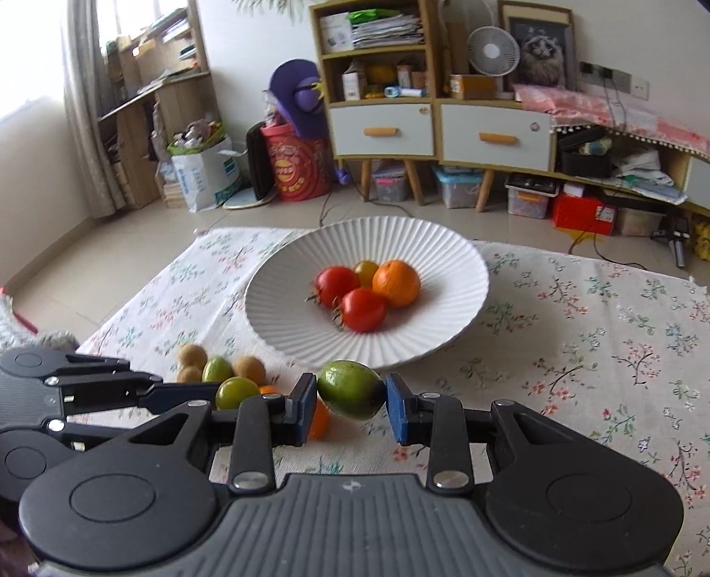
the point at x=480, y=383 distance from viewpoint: 23.1 cm
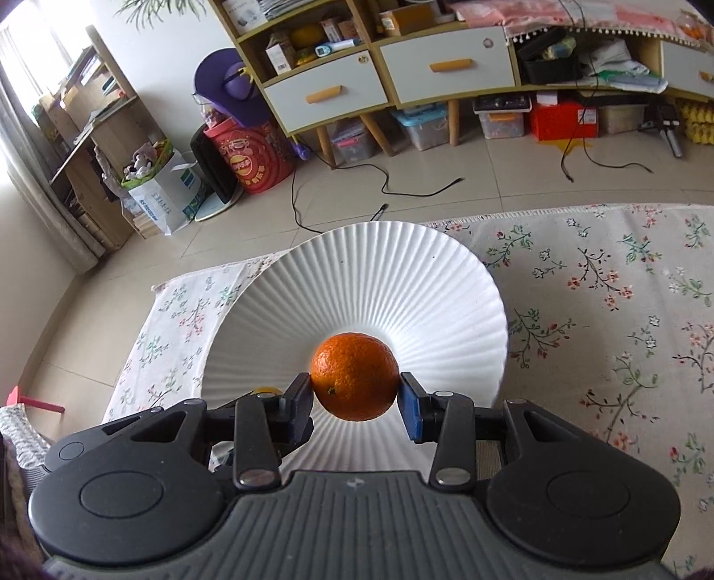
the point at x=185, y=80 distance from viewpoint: 105.1 cm
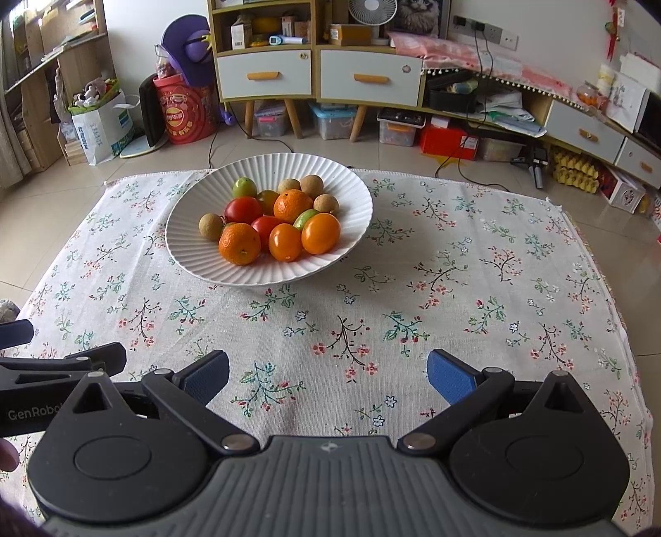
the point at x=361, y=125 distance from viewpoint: 108.7 cm
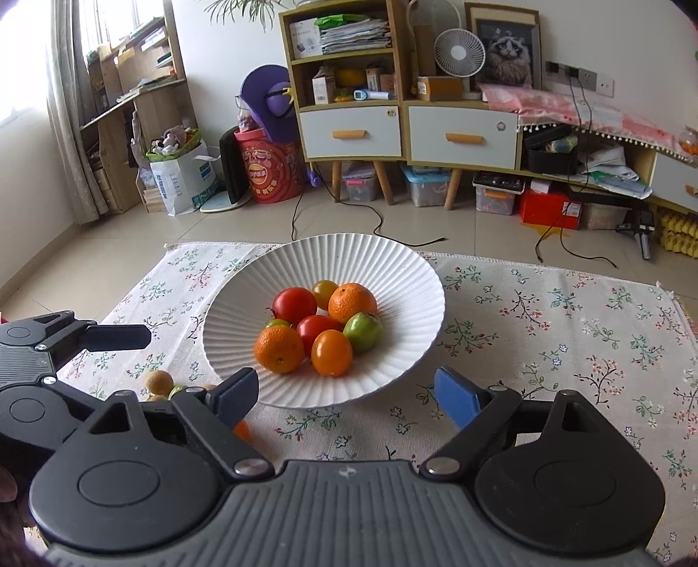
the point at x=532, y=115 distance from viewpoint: 75.4 cm
